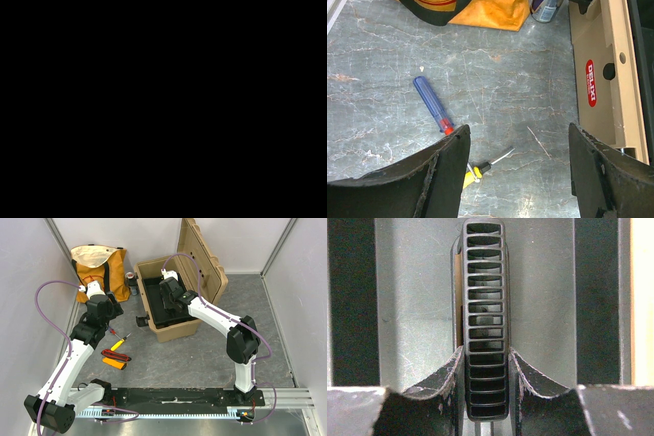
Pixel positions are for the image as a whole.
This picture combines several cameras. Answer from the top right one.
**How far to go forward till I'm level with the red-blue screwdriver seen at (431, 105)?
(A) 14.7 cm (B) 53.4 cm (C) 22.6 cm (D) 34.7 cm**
(A)

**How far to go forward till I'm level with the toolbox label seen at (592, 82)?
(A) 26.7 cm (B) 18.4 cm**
(B)

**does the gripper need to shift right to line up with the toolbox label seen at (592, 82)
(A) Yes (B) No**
(A)

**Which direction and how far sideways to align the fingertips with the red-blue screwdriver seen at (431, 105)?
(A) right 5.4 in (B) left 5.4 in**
(B)

